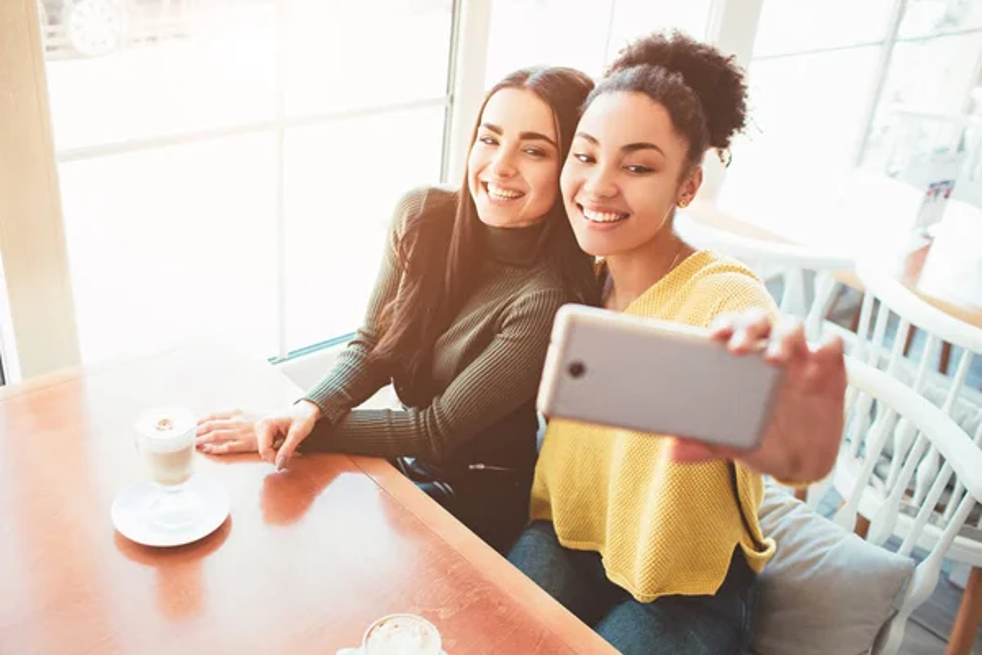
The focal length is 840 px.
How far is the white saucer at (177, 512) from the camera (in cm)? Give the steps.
Edges: (110, 517), (231, 506)
True size ≈ 14.2 cm
Size in pixels = sqrt((231 - 110)^2 + (517 - 506)^2) = 121 px
Depth = focal length * true size / size in pixels = 840 * 14.2 / 121 = 98.6 cm
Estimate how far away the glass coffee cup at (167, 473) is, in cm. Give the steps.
Edges: (165, 409), (165, 525)
True size ≈ 13.8 cm
Size in pixels = 525 - 409 = 116 px
Depth = focal length * true size / size in pixels = 840 * 13.8 / 116 = 99.9 cm
